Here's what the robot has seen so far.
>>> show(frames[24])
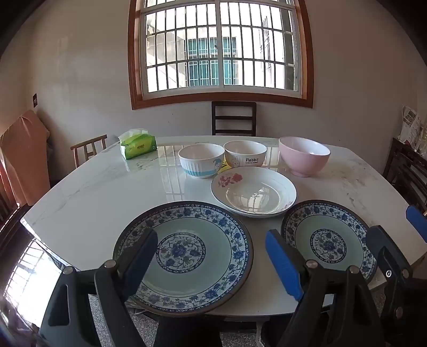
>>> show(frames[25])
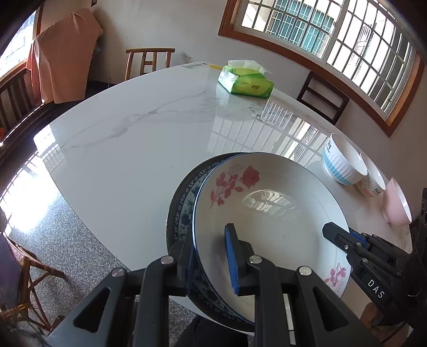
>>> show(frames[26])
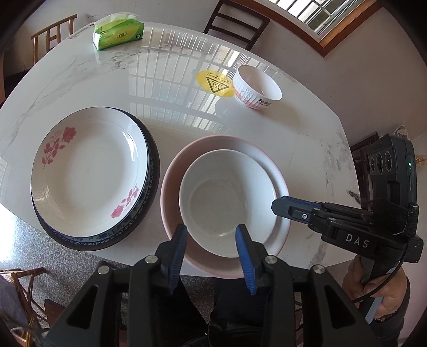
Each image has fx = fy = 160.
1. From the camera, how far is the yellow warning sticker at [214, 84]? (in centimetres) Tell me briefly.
32 cm.
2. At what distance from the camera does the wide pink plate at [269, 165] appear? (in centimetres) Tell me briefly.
That's 19 cm.
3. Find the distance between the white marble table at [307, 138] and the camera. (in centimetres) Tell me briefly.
39 cm from the camera.
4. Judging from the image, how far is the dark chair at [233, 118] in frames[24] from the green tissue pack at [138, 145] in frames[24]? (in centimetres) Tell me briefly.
Estimated: 84 cm.
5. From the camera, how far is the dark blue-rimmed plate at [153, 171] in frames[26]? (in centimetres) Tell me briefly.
About 19 cm from the camera.
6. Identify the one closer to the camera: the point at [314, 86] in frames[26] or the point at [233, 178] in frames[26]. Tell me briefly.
The point at [233, 178] in frames[26] sits closer.
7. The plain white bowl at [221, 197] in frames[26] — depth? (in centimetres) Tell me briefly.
The depth is 21 cm.
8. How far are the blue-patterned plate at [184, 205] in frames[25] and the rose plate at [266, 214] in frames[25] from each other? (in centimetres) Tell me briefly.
That's roughly 8 cm.
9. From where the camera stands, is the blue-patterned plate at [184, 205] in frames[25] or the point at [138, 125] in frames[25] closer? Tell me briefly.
The blue-patterned plate at [184, 205] in frames[25], it seems.
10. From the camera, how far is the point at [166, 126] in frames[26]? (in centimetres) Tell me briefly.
About 24 cm.
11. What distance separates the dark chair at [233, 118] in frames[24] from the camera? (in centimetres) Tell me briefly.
Around 117 cm.
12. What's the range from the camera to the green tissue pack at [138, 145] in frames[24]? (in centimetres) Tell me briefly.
54 cm.
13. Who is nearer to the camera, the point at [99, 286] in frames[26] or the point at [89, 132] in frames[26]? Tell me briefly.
The point at [99, 286] in frames[26], I think.
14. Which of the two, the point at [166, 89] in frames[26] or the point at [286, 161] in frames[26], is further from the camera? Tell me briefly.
The point at [286, 161] in frames[26], I'd say.
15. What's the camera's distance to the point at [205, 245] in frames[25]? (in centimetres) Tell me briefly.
Estimated at 10 cm.
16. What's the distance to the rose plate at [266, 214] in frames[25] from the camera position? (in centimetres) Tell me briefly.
15 cm.
